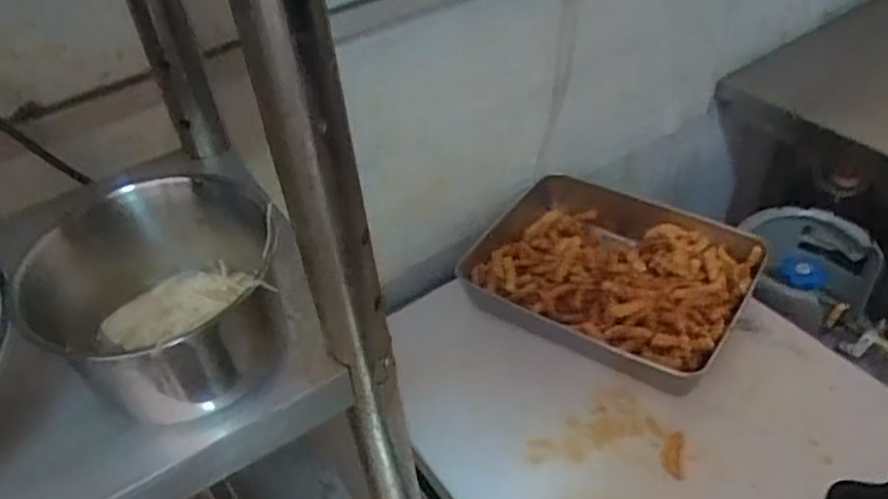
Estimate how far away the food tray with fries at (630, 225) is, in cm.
84.1
